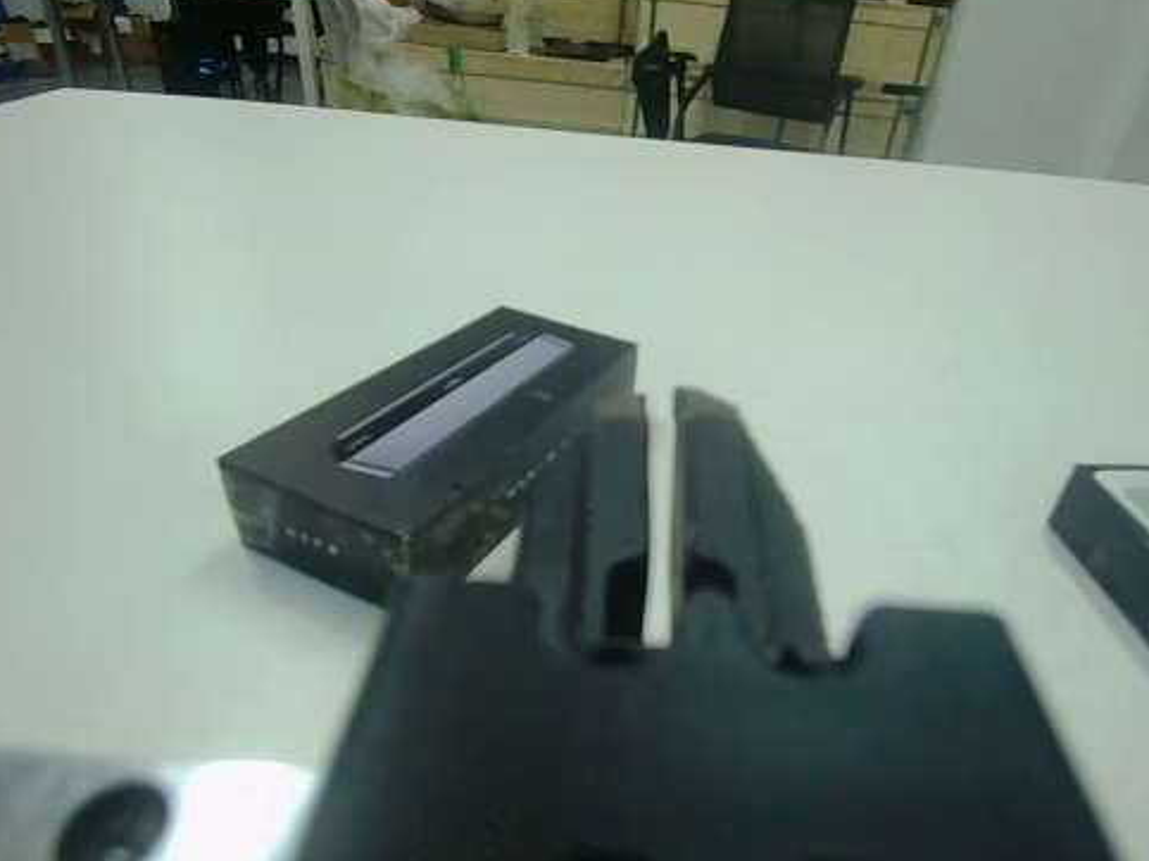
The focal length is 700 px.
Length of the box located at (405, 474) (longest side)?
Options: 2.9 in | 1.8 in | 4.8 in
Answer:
4.8 in
